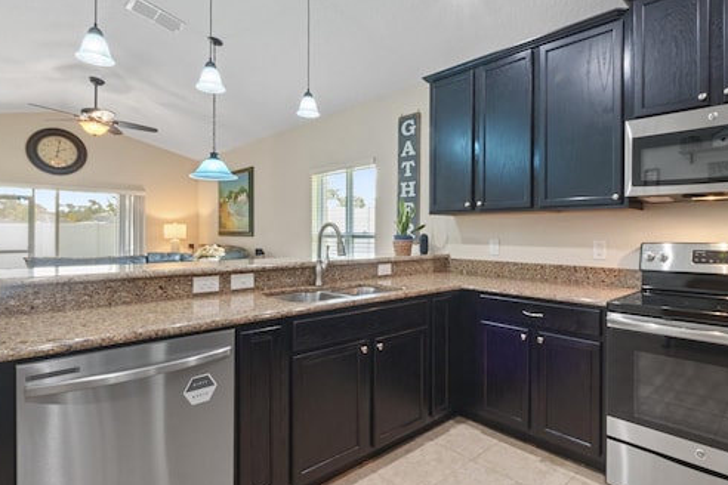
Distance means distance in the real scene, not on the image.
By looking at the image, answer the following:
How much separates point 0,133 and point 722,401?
910cm

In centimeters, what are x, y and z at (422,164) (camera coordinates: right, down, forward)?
(56, -72, 369)

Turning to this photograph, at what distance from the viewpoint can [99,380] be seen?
141 cm

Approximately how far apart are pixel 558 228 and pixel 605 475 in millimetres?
1537

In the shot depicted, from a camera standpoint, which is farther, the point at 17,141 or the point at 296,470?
the point at 17,141

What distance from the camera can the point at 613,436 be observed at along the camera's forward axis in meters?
1.92

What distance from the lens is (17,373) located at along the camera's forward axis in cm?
132

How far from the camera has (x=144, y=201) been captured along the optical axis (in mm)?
7988

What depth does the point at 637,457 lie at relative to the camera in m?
1.84

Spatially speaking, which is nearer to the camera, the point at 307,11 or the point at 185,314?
the point at 185,314

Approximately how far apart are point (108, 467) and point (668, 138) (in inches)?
109

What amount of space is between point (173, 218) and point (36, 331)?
735 cm

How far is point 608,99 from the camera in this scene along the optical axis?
218cm

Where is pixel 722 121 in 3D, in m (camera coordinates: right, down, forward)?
(1.71, -0.57, 1.75)

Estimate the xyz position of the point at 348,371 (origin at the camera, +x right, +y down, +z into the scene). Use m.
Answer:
(-0.07, 0.67, 2.10)

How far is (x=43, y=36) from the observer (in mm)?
4098

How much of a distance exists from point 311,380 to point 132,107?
6.02 meters

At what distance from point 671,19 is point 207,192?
7945 millimetres

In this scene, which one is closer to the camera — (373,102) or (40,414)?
(40,414)

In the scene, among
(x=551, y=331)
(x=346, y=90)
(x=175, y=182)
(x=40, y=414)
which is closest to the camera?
(x=40, y=414)

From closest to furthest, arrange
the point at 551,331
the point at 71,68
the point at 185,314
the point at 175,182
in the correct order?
1. the point at 185,314
2. the point at 551,331
3. the point at 71,68
4. the point at 175,182

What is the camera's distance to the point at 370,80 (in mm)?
3863

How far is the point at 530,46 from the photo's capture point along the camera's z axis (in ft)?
8.35
